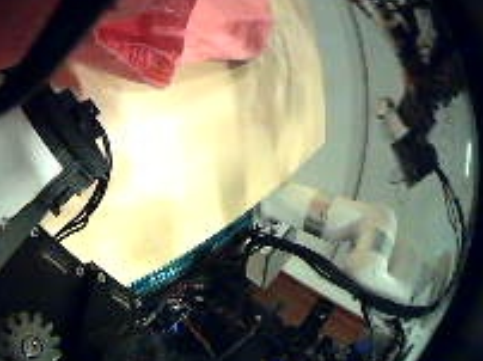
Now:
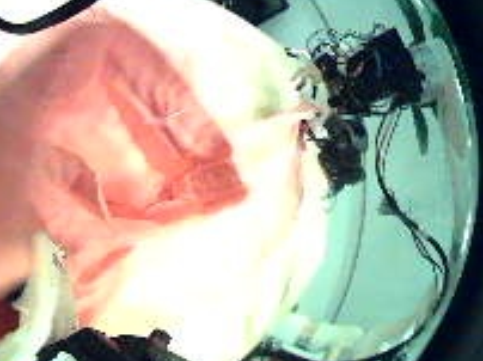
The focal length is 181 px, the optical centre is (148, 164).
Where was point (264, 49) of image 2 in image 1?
out of view
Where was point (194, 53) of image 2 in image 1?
out of view
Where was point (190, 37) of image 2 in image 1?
out of view
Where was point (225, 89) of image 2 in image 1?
out of view
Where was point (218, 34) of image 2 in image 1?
out of view
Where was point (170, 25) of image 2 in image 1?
out of view
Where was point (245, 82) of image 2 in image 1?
out of view
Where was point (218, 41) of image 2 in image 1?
out of view
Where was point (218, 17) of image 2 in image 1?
out of view
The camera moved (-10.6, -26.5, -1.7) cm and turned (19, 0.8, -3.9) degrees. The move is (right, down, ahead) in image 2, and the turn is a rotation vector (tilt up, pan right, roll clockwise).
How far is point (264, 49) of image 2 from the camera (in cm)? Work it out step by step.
In image 1: out of view, so can't triangulate
Depth ≈ 30.8 cm
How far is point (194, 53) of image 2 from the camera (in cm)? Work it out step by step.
In image 1: out of view, so can't triangulate
Depth ≈ 20.7 cm
